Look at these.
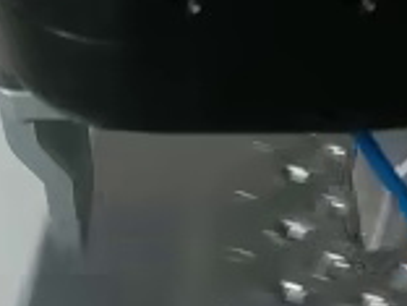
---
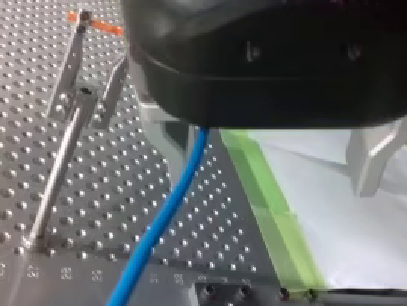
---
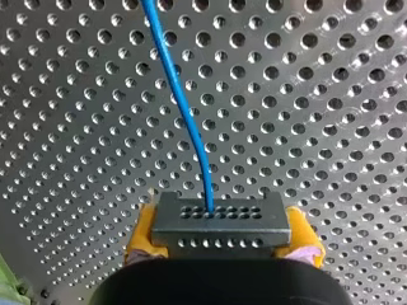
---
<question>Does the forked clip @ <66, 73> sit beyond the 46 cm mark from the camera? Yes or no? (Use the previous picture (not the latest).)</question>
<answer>No.</answer>
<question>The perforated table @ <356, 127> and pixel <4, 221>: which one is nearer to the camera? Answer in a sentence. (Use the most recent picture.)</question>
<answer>The nearer one is the perforated table @ <356, 127>.</answer>
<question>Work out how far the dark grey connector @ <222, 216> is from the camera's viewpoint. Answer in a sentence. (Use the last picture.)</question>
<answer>Its depth is about 11.7 cm.</answer>
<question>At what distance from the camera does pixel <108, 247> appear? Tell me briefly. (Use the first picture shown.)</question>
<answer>Roughly 19.7 cm.</answer>
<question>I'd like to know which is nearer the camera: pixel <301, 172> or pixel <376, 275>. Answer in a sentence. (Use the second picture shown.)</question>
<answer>The closer one is pixel <376, 275>.</answer>
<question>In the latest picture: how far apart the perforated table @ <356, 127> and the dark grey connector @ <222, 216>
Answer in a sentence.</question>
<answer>I'd say 16.4 cm.</answer>
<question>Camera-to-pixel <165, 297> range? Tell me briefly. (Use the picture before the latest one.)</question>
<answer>Maybe 32.3 cm.</answer>
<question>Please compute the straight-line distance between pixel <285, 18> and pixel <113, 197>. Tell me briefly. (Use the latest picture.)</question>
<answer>Just about 20.4 cm.</answer>
